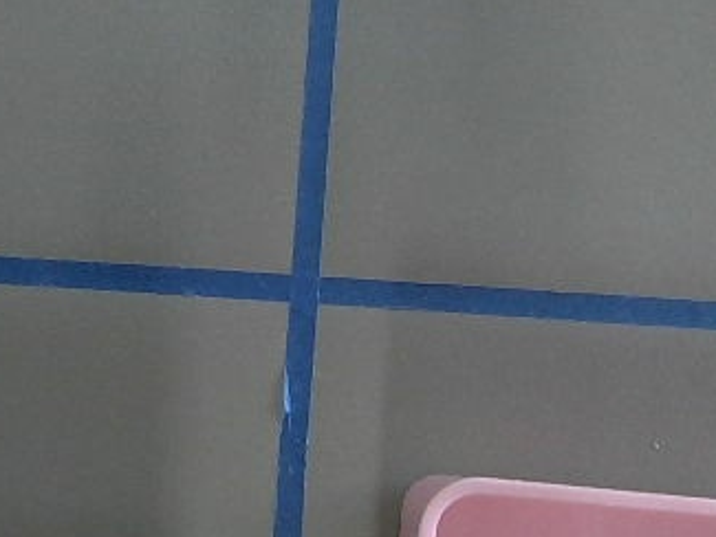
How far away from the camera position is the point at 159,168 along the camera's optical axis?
365mm

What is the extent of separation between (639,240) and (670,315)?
0.094 ft

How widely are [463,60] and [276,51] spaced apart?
6.8 centimetres

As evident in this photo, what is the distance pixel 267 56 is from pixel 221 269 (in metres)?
0.080

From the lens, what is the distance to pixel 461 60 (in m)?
0.378

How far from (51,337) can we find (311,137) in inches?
4.66

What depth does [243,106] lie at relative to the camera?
1.214ft

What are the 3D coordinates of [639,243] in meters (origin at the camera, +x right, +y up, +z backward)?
(0.100, 0.009, -0.377)

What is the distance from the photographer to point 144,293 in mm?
361

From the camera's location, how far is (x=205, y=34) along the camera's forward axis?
371 millimetres

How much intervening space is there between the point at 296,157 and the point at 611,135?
0.372 ft

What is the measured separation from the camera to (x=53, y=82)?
1.198 feet

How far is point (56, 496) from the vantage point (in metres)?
0.351

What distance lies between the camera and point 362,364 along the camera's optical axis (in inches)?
14.35

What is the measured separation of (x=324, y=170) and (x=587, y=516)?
153 mm

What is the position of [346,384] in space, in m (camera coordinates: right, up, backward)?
(-0.004, -0.041, -0.363)

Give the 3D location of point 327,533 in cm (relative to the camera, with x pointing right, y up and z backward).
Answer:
(-1.1, -9.4, -35.8)

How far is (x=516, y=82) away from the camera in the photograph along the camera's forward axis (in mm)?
379
